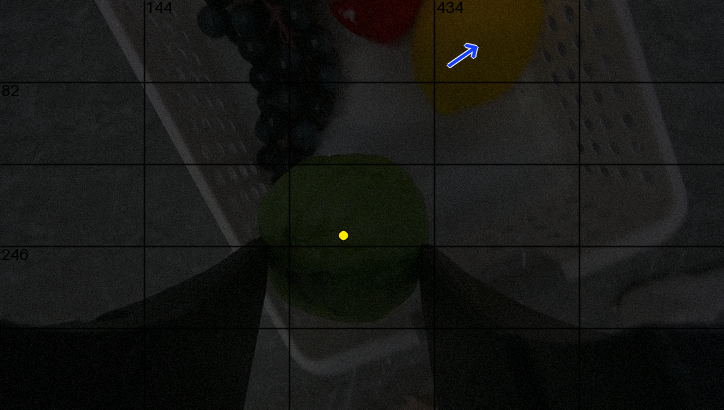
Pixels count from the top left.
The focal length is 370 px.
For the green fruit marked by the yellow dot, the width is 0.064 meters.
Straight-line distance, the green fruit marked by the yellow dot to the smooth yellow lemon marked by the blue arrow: 0.128 meters.
